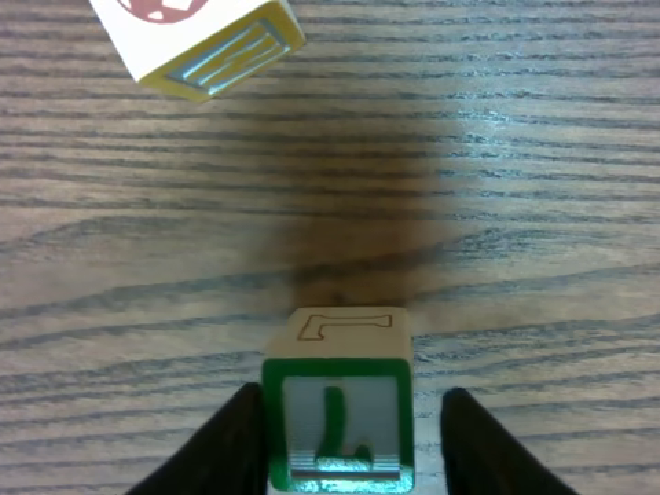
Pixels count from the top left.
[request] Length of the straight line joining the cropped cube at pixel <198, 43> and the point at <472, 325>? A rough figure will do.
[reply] distance from the cropped cube at pixel <198, 43> to the point at <472, 325> is roughly 9 cm
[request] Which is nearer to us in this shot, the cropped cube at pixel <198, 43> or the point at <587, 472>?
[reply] The cropped cube at pixel <198, 43> and the point at <587, 472> differ in depth, and the closer of them is the cropped cube at pixel <198, 43>.
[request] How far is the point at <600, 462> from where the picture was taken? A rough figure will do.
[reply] The scene depth at the point at <600, 462> is 11 cm.
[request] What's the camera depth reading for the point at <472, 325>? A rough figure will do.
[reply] From where the picture was taken, the point at <472, 325> is about 11 cm away.
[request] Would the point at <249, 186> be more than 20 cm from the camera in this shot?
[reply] no
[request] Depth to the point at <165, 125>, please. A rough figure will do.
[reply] The point at <165, 125> sits 11 cm from the camera.
